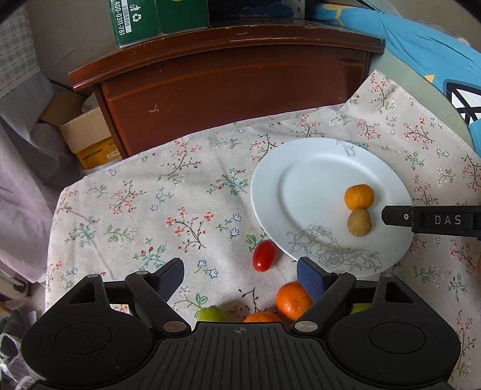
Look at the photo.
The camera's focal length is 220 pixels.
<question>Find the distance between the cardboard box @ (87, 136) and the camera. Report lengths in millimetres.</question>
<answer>~362 millimetres.</answer>
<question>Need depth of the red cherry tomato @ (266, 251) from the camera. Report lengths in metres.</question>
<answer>~0.200 metres.</answer>
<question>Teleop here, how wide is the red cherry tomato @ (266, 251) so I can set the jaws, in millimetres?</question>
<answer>~20 millimetres.</answer>
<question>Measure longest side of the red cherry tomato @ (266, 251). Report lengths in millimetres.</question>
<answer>~30 millimetres.</answer>
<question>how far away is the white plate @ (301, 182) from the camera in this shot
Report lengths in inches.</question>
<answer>~10.4 inches.</answer>
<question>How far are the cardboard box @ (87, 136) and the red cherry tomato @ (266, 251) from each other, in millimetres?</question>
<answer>~416 millimetres.</answer>
